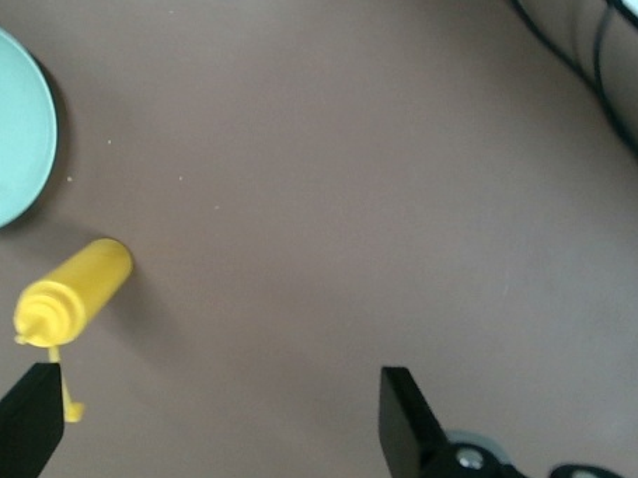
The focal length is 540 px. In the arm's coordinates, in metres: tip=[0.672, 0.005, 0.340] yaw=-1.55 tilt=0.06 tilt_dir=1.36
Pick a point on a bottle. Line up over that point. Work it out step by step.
Bottle: pixel (76, 290)
Going straight down, the gripper lands at: (268, 207)
Error right in the image ~ -0.135 m
Error up in the image ~ -0.042 m
Image right, in the arm's axes = (cos(yaw), sin(yaw)) = (cos(-1.55), sin(-1.55)) = (0.021, -1.000)
Image up, in the arm's axes = (-sin(yaw), cos(yaw)) = (1.000, 0.021)
Move = error right * image right + error up * image up = -0.135 * (0.021, -1.000) + (-0.042) * (1.000, 0.021) = (-0.045, 0.134) m
Target = tip + move = (0.672, 0.005) + (-0.045, 0.134) = (0.627, 0.139) m
Length of the move = sqrt((-0.045)**2 + 0.134**2) = 0.141 m
Already lined up (within 0.02 m)? 0.141 >= 0.02, so no
